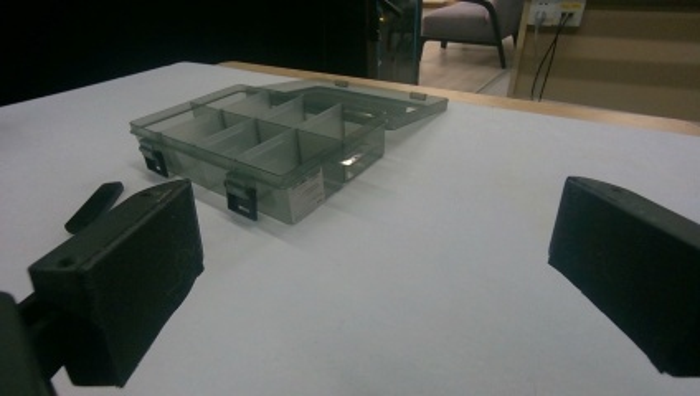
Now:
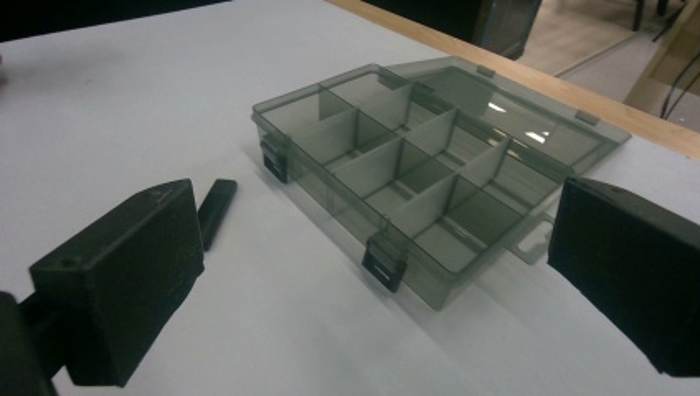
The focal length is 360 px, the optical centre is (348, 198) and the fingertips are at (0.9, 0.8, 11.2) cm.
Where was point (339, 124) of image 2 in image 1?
[207, 122]
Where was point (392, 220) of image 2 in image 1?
[238, 159]
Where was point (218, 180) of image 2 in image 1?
[104, 184]
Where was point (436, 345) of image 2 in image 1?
[289, 244]
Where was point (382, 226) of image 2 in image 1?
[233, 168]
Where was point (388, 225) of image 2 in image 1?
[236, 163]
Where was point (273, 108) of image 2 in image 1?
[152, 123]
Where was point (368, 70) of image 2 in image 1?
[237, 89]
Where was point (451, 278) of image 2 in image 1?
[279, 179]
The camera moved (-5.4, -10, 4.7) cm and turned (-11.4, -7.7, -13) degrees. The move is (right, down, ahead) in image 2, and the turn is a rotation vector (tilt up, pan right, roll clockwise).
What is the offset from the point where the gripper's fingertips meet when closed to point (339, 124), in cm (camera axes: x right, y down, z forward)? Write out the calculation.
In image 1: (207, 122)
Lens distortion: small
With the camera's turn undone = (207, 122) rotated by (11.4, 7.7, 13) degrees = (281, 22)
Disparity in y = 22 - 124 = -102 px
Pixels from centre = 22 - 198 = -176 px
Depth = (focal length * move down - pixels from centre * move ahead) / disparity = (360 * (-10) - (-176) * 4.7) / (-102) = (-3600 - (-827.2)) / (-102) = -2772.8 / (-102) = 27.2 cm
Right of the camera = (x - centre x) * depth / focal length = (339 - 348) * 27.2 / 360 = -0.7 cm
Down from the camera = (y - centre y) * depth / focal length = (124 - 198) * 27.2 / 360 = -5.6 cm
Offset = (right, down, depth) - fingertips = (-0.7, -5.6, 27.2) - (0.9, 0.8, 11.2) = (-1.6, -6.4, 16.0) cm
Between the fingers? no
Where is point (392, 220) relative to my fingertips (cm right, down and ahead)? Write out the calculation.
In image 1: (238, 159)
Lens distortion: small
With the camera's turn undone = (238, 159) rotated by (11.4, 7.7, 13) degrees = (305, 68)
Disparity in y = 68 - 220 = -152 px
Pixels from centre = 68 - 198 = -130 px
Depth = (focal length * move down - pixels from centre * move ahead) / disparity = (360 * (-10) - (-130) * 4.7) / (-152) = (-3600 - (-611)) / (-152) = -2989 / (-152) = 19.7 cm
Right of the camera = (x - centre x) * depth / focal length = (392 - 348) * 19.7 / 360 = 2.4 cm
Down from the camera = (y - centre y) * depth / focal length = (220 - 198) * 19.7 / 360 = 1.2 cm
Offset = (right, down, depth) - fingertips = (2.4, 1.2, 19.7) - (0.9, 0.8, 11.2) = (1.5, 0.4, 8.5) cm
Between the fingers? no
